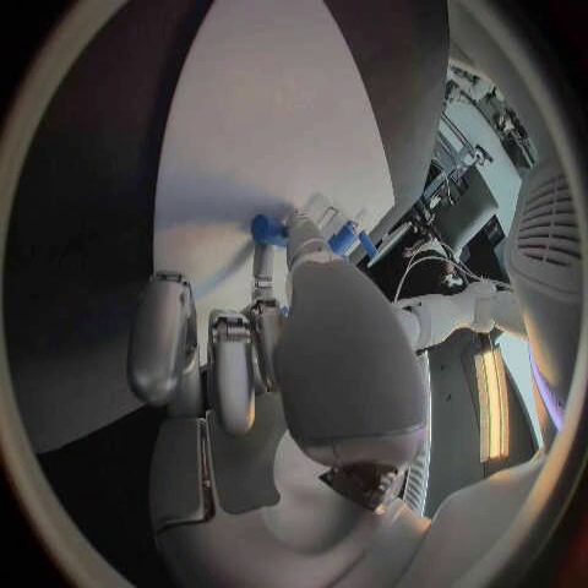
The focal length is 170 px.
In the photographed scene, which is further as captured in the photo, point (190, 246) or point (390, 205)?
point (390, 205)

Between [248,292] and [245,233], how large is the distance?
78 millimetres

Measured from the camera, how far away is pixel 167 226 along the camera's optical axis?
0.211ft

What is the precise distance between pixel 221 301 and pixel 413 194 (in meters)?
0.52

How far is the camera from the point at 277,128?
0.207ft

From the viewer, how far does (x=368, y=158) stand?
4.71 inches

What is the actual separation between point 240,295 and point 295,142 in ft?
0.43

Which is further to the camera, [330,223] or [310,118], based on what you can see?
[330,223]

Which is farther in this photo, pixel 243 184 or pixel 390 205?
pixel 390 205

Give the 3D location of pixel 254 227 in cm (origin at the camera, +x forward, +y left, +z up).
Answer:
(10.6, 2.4, 3.6)

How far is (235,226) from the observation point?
9.7 centimetres

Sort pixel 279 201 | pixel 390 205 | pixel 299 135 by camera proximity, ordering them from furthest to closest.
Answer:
pixel 390 205 → pixel 279 201 → pixel 299 135

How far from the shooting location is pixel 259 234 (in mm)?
106

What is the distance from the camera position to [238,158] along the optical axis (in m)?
0.07

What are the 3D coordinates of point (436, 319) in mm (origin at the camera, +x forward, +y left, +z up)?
(316, -372, -52)

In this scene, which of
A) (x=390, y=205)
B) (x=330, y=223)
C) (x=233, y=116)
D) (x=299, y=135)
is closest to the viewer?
(x=233, y=116)

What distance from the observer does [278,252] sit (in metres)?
0.16

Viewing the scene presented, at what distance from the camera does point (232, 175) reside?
0.07 meters

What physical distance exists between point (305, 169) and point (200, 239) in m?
0.07

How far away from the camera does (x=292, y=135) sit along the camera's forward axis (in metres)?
0.07

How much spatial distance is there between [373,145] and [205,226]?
14.0 centimetres

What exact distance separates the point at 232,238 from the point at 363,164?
0.12m

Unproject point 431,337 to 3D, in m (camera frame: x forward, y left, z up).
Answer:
(0.316, -0.356, -0.089)
